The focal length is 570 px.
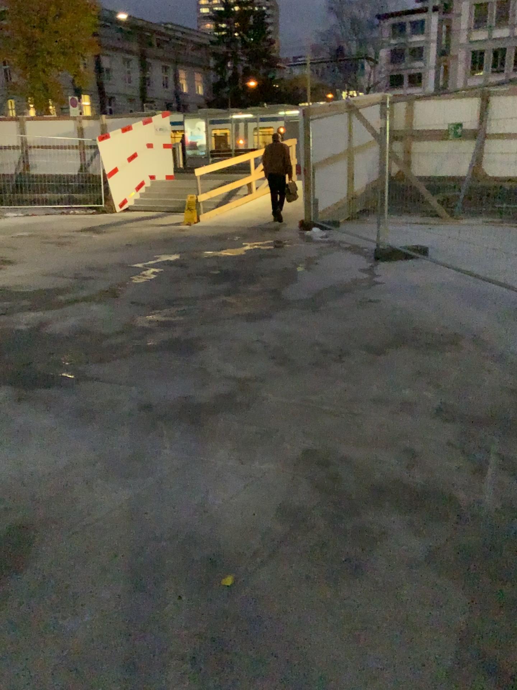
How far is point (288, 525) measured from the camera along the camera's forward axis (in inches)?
93.3

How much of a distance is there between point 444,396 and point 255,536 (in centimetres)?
170

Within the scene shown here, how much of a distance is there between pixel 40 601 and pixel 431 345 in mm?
3237

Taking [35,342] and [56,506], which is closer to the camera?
[56,506]

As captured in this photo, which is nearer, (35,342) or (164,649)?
(164,649)

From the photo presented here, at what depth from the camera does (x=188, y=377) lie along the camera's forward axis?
3.91 meters

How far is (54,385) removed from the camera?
3.88 meters

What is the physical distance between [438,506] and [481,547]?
273 mm

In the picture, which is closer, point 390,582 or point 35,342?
point 390,582

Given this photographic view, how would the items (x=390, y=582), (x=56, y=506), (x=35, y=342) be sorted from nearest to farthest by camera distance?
(x=390, y=582)
(x=56, y=506)
(x=35, y=342)

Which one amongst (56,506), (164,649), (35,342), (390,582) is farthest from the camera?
(35,342)

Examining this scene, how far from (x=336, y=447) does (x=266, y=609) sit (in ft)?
3.72

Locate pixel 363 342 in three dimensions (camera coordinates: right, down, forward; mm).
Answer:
(829, 38, 4449)

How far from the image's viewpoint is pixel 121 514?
8.13ft

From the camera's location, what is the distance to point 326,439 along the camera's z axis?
120 inches

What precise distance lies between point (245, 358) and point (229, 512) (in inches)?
72.4

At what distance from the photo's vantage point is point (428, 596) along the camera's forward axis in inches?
78.0

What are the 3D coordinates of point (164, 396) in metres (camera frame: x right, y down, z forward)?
(-0.59, 0.37, 3.63)

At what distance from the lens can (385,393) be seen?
356 cm

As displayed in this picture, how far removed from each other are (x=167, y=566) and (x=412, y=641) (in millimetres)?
915

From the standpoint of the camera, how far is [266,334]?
472 centimetres

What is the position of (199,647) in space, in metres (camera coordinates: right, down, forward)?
(-0.19, 0.99, 1.83)

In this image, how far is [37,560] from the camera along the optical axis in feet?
7.29
